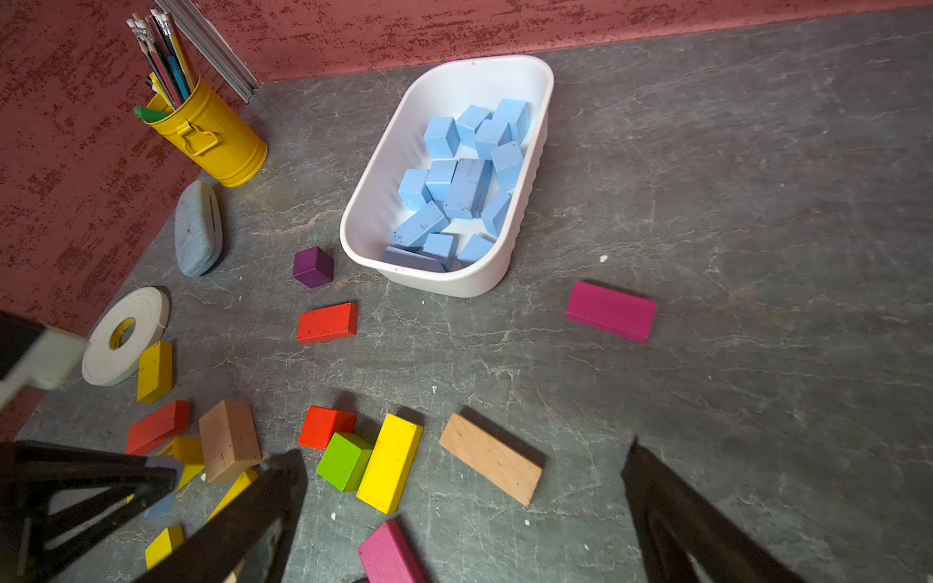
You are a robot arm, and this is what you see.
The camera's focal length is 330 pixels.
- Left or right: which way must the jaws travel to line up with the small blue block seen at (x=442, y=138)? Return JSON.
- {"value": "left"}
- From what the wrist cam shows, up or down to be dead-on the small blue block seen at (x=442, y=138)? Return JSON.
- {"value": "up"}
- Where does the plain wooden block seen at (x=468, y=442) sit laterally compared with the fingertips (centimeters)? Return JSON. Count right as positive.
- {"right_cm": 0.4}
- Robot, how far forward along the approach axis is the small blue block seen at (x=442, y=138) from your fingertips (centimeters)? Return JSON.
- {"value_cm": 33.8}
